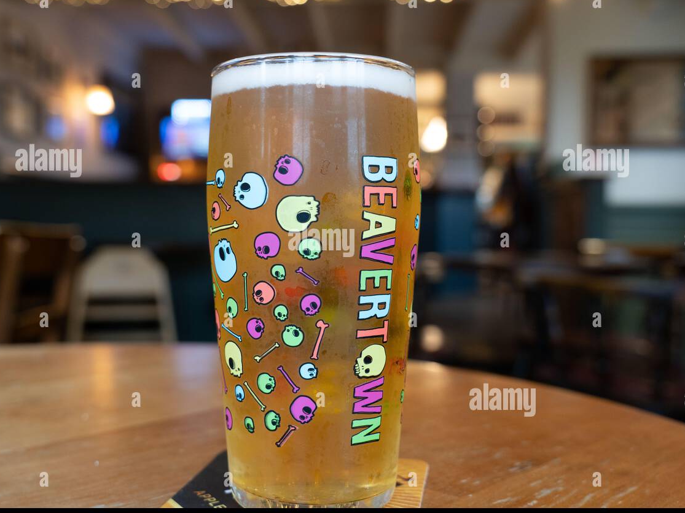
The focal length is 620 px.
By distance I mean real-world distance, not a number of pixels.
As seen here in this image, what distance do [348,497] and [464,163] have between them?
11813 mm

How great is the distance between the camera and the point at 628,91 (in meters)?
6.61

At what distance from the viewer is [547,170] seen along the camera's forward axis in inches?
260

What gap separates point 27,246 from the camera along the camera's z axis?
7.41ft

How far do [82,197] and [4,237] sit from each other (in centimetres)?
238

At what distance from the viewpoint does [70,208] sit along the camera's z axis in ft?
14.4

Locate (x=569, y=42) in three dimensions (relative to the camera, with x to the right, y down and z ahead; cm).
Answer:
(242, -229, 678)

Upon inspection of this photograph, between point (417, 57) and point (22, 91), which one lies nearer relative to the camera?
point (22, 91)

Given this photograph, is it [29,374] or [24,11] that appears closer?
[29,374]

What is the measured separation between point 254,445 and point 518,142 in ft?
42.8

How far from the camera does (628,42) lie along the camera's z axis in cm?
668

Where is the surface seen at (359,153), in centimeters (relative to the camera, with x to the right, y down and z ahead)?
(1, -7, 41)

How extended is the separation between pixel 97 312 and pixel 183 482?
12.5 feet

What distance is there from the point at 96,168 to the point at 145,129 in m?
2.28

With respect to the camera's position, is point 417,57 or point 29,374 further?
point 417,57

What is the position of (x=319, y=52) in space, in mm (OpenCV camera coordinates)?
(-15, -133, 407)

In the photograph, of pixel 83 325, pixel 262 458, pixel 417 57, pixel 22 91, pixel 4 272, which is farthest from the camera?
pixel 417 57

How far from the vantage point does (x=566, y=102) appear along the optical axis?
6.81 m

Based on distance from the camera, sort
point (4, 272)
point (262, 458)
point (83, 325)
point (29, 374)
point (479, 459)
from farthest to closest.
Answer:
point (83, 325) > point (4, 272) > point (29, 374) > point (479, 459) > point (262, 458)

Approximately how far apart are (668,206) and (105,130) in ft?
24.2

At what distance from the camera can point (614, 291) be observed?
2.09 meters

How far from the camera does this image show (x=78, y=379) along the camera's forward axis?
75 centimetres

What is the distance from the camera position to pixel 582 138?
6789 millimetres
